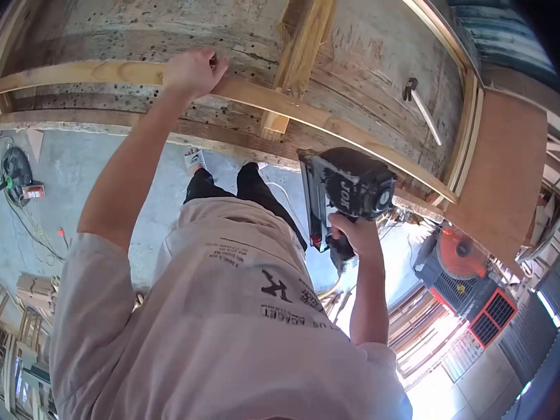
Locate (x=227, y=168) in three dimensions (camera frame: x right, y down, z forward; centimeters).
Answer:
(-29.3, -23.7, 118.3)

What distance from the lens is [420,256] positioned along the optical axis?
257.1 centimetres

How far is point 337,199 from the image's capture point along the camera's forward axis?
0.311 metres

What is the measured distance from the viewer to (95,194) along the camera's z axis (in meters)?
0.187

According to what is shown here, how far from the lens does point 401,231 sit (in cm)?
211.1

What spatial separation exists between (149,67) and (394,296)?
3888 mm

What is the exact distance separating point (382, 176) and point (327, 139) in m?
0.330

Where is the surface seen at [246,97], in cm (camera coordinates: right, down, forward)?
(-5.8, -20.9, 35.5)

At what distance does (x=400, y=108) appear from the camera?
589 mm

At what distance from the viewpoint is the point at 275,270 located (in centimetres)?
27.3

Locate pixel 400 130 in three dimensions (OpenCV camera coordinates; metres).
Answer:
(0.421, -0.275, 0.625)

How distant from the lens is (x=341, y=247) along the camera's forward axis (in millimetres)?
398

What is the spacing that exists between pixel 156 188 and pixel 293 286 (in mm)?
1160

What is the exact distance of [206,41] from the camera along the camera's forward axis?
1.134 ft

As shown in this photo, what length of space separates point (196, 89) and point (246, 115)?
0.186 metres

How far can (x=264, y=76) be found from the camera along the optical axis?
0.433m

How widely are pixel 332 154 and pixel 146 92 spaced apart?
1.326 ft
